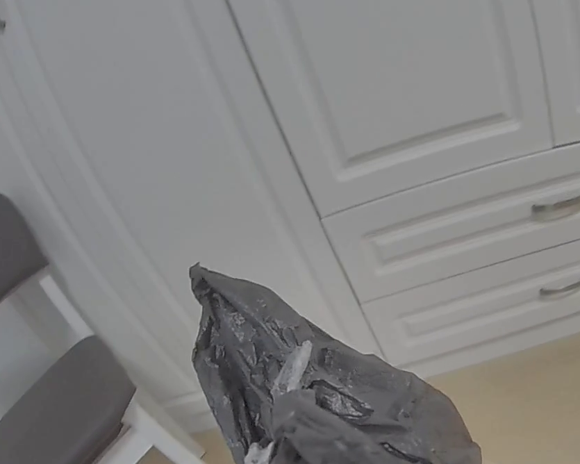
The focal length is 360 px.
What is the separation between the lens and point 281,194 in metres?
0.59

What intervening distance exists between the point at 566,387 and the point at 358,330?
44.3 centimetres

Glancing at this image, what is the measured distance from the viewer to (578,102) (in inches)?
16.99

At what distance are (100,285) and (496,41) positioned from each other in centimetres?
82.2

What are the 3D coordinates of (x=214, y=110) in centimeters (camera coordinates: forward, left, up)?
(55.9, 11.7, 18.1)

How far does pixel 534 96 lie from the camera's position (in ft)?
1.48

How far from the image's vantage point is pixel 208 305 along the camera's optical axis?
11.9 centimetres

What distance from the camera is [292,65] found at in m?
0.51

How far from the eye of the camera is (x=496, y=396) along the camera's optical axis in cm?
58.9

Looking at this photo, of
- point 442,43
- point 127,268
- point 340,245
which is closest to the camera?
point 442,43

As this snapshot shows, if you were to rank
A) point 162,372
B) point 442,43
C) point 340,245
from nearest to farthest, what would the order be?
1. point 442,43
2. point 340,245
3. point 162,372

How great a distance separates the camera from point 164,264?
69.3 centimetres

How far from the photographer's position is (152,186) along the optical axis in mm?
629

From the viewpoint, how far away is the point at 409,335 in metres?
0.67

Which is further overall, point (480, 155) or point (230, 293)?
point (480, 155)

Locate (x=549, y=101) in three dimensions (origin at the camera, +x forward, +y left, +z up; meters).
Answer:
(0.446, -0.370, 0.218)

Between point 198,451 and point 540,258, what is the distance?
0.94 meters

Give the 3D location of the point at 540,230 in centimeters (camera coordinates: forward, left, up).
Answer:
(52.3, -42.4, 1.9)

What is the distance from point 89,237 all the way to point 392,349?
2.091 ft

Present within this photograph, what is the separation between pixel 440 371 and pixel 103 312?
0.75 m

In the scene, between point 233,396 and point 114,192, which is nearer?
point 233,396

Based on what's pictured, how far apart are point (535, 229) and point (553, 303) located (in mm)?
184

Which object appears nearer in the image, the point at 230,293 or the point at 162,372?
the point at 230,293
